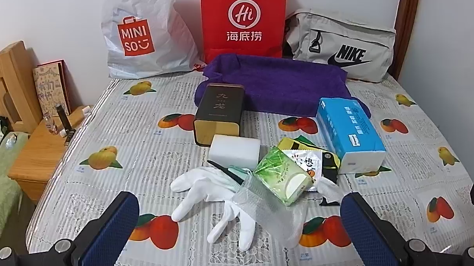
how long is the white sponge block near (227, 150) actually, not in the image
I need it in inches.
3.1 inches
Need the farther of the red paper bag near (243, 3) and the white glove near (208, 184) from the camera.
The red paper bag
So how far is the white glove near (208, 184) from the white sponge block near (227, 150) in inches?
3.0 inches
